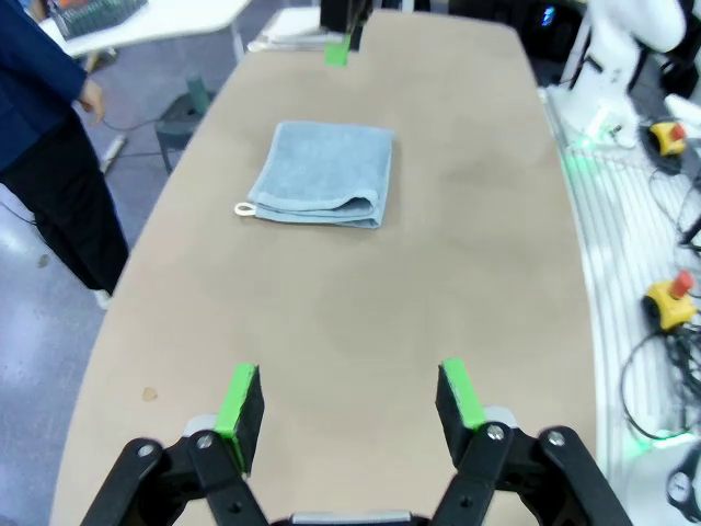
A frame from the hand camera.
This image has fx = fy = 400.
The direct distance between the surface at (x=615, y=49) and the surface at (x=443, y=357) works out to 74 centimetres.
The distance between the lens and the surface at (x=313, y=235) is 49 centimetres.
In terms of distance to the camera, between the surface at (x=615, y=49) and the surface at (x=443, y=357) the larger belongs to the surface at (x=615, y=49).
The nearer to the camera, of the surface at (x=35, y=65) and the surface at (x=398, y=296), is the surface at (x=398, y=296).
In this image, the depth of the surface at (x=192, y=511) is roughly 33 centimetres.
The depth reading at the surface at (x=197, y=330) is 43 centimetres.
